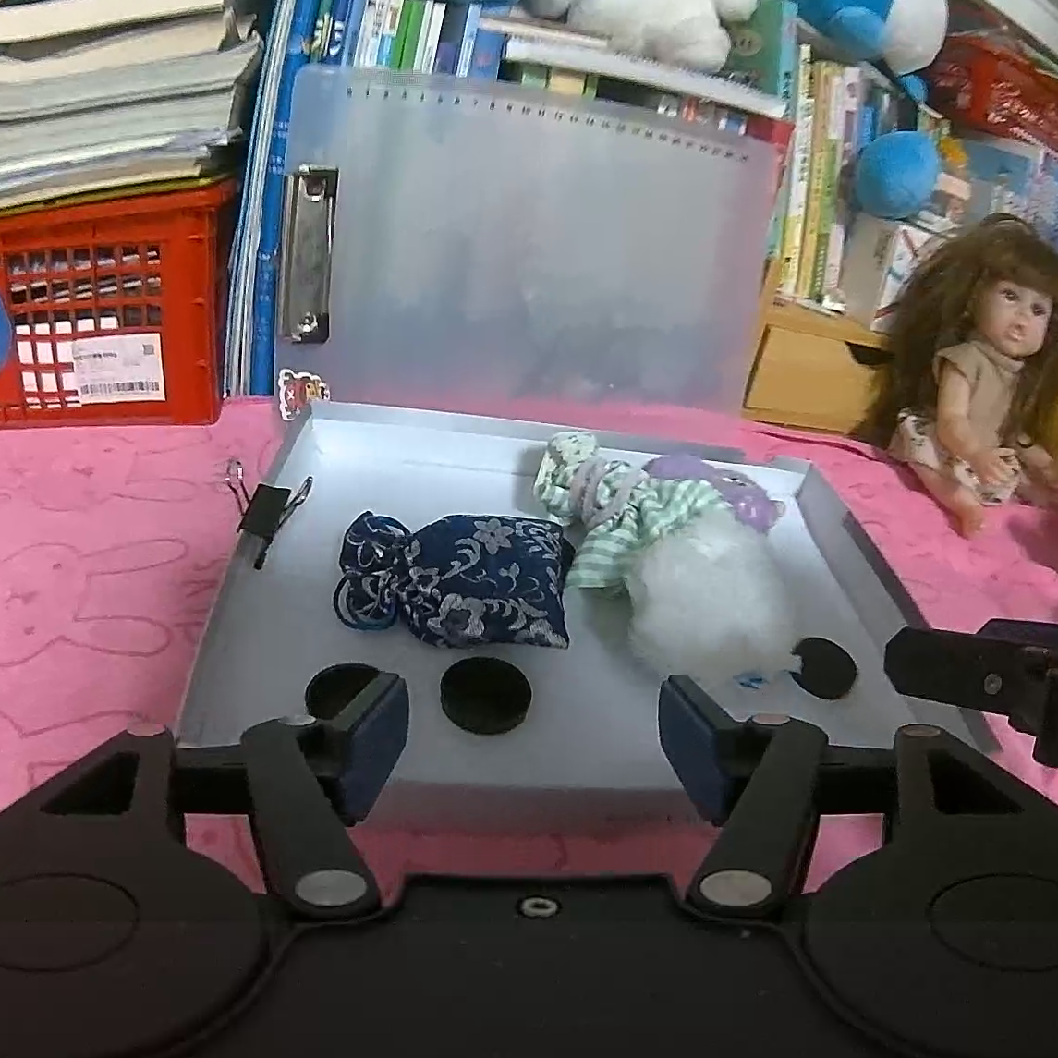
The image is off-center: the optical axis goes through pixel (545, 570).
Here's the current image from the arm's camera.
pos of the navy floral drawstring pouch relative to cam, x right, y down, z forward, in inches -> [-1.1, 0.9, 10.5]
camera frame is x right, y down, z forward. where is the black binder clip, in inches? -> [-4.5, -0.2, 10.8]
Relative to the camera, where is the fluffy white plush toy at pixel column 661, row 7? Axes are x right, y down, z forward; units are inches. -> [3.5, -14.5, 15.3]
What translation vector, in inches, points from the camera to the round black disc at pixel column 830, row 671? Axes: x right, y down, z forward. -> [5.3, 2.7, 11.5]
